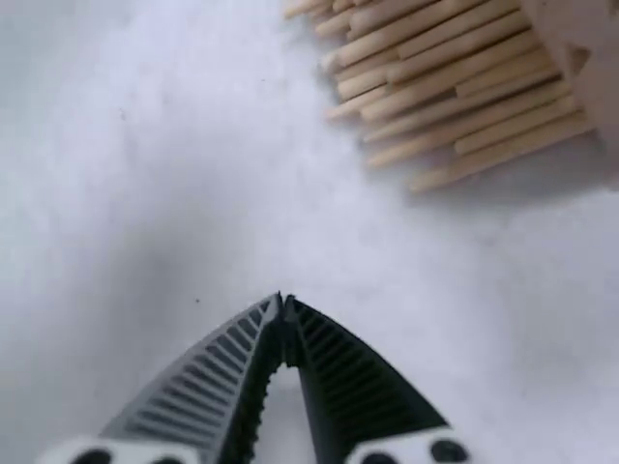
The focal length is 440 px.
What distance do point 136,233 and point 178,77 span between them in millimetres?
67

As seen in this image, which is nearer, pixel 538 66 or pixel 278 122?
pixel 538 66

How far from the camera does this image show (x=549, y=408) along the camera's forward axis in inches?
4.95

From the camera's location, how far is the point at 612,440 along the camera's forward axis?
119mm

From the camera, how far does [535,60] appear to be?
0.134 m

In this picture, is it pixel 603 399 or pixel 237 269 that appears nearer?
pixel 603 399

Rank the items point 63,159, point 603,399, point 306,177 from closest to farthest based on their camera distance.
point 603,399 → point 306,177 → point 63,159

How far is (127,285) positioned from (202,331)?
4.0 centimetres

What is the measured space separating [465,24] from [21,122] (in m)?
0.198

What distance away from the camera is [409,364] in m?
0.139

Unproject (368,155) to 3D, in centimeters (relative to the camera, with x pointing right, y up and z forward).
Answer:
(2.1, 2.7, 15.2)

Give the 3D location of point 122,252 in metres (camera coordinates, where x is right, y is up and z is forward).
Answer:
(-0.078, -0.008, 0.183)

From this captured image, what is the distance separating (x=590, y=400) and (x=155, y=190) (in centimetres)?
16.7

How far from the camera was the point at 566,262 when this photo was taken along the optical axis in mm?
129

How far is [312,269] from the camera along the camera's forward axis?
6.07 inches

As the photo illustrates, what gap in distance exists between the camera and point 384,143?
0.150 meters

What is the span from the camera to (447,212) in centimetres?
14.1
